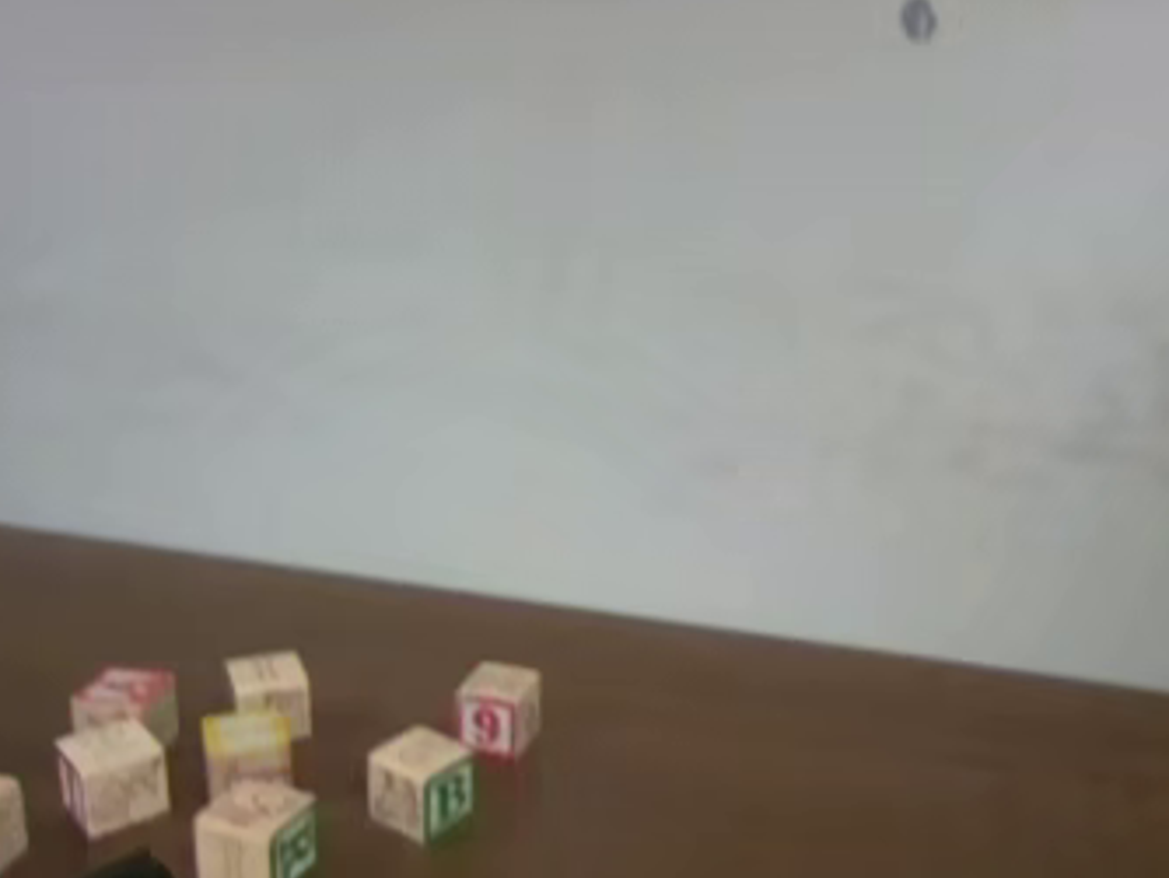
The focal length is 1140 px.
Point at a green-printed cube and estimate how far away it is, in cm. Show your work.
Location: (425, 764)
Edge pixels: (421, 729), (421, 841)
Apparent size = 841 − 729 = 112 px
Physical size ≈ 4.4 cm
Distance = focal length × physical size / apparent size = 1140 × 4.4 / 112 = 44.8 cm
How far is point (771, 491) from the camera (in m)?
0.63
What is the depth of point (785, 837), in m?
0.47
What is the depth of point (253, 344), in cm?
64.6
